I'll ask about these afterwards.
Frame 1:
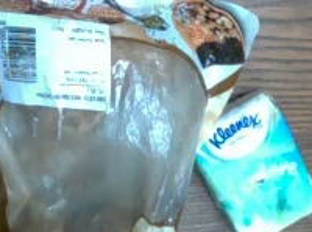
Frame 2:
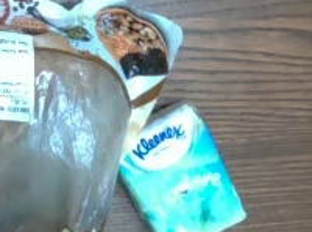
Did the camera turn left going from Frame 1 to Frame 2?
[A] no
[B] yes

[A]

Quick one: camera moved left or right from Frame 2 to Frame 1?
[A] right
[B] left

[B]

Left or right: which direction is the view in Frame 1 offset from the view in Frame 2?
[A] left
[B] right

[A]

